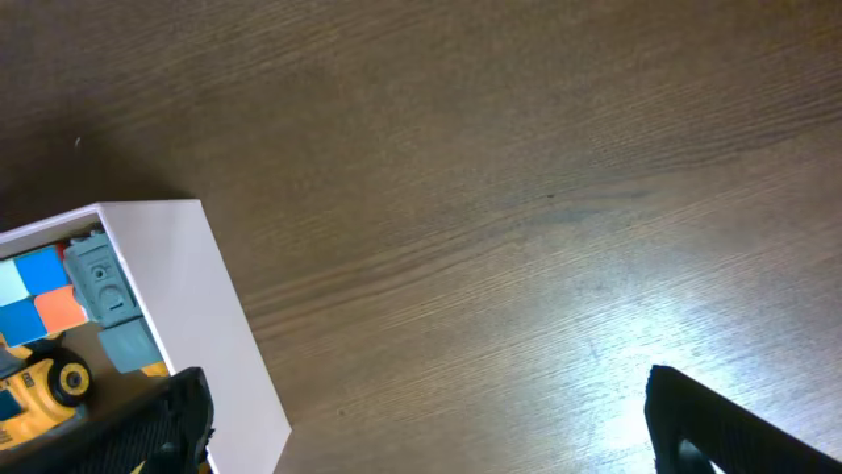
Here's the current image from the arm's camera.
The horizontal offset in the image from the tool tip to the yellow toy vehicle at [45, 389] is 24.2 cm left.
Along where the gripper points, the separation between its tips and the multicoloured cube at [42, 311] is 13.9 cm.
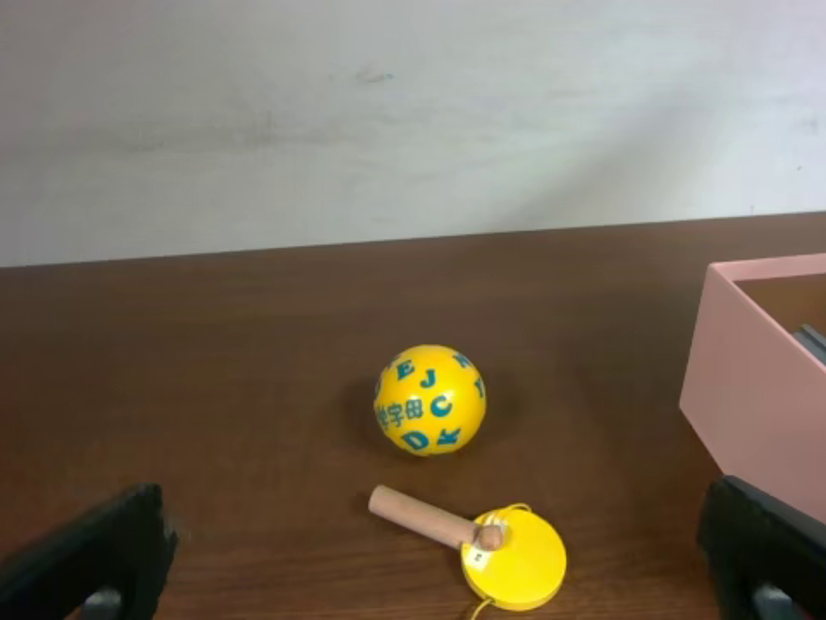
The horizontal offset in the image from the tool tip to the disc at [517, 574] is 3.5 cm right.
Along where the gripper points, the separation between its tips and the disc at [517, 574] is 10.6 cm.
